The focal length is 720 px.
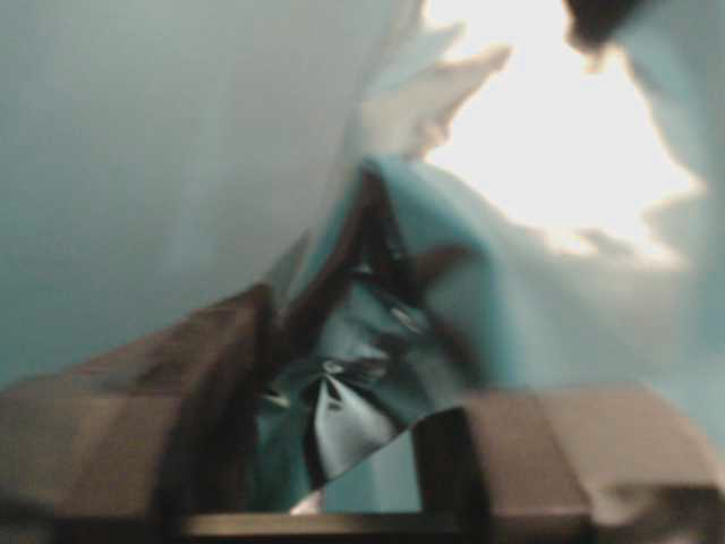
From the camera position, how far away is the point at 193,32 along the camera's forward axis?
0.211 m

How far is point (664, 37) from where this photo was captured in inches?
9.31

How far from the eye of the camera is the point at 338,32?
0.722 feet

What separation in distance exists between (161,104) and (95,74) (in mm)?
21

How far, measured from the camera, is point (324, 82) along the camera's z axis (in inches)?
8.28

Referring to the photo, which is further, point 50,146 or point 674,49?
point 674,49

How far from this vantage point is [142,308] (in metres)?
0.169

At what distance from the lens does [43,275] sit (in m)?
0.169

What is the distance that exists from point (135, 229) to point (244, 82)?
5.6cm

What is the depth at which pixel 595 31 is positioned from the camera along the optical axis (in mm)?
233

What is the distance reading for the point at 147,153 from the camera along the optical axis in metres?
0.189

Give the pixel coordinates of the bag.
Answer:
(341, 397)

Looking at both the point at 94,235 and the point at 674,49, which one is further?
the point at 674,49

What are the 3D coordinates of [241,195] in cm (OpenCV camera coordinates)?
(-2.8, -1.9, 18.7)

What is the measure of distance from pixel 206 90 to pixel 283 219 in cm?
4.6

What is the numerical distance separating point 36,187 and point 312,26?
94 millimetres

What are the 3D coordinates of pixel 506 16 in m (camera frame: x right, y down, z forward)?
(0.050, -0.079, 0.227)
